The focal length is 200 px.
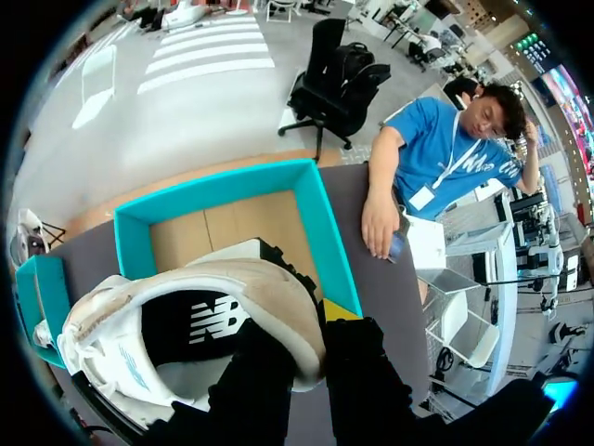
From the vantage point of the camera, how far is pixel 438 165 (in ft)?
2.092

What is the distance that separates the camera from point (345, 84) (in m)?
0.794

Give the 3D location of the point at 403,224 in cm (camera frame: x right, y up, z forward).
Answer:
(28.0, 1.2, 54.5)

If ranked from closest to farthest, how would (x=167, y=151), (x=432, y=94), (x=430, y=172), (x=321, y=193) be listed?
(x=321, y=193) < (x=430, y=172) < (x=167, y=151) < (x=432, y=94)

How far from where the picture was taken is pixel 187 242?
1.165ft

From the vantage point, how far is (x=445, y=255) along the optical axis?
86.5cm

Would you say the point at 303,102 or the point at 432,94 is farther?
the point at 432,94

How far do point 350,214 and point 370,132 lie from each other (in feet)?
5.022

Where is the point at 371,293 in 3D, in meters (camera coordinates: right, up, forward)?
(0.161, -0.171, 0.479)

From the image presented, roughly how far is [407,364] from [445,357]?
1934 mm

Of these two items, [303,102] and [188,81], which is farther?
[303,102]

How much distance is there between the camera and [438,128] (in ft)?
1.822

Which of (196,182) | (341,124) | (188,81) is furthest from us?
(341,124)

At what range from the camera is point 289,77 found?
663 mm

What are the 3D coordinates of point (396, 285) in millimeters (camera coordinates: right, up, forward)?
(249, -166, 511)

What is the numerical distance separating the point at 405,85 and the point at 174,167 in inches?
130.99

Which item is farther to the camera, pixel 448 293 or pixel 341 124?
pixel 341 124

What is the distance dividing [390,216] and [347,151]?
120.8 centimetres

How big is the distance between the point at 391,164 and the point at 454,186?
1.348 ft

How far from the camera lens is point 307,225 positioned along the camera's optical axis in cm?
42.2

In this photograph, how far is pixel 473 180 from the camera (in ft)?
2.008

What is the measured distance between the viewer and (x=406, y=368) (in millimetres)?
476

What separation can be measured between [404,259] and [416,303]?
156 mm
